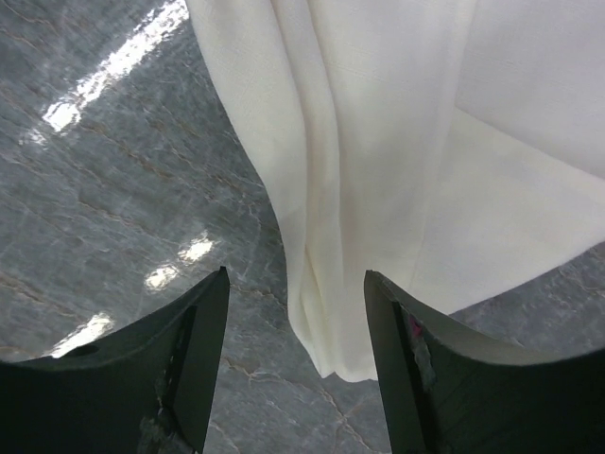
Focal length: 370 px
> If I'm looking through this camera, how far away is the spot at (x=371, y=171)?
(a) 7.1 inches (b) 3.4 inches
a
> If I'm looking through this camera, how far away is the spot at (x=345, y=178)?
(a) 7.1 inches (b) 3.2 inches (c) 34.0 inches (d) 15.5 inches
a
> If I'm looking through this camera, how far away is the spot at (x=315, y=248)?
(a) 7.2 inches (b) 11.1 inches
a
